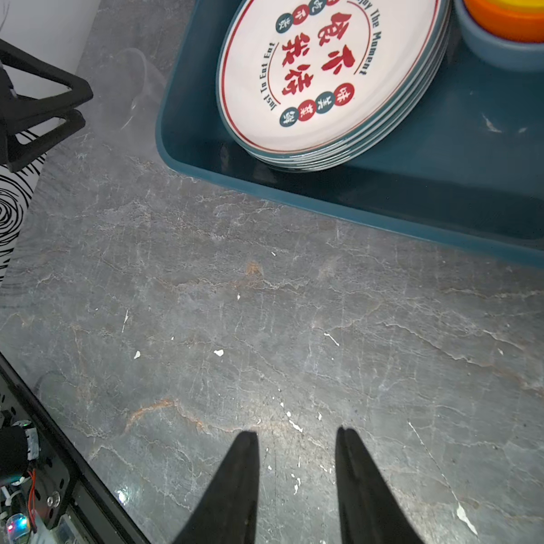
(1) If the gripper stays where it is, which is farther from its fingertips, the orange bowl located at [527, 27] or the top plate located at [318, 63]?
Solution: The top plate
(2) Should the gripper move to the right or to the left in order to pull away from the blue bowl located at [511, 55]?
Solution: Left
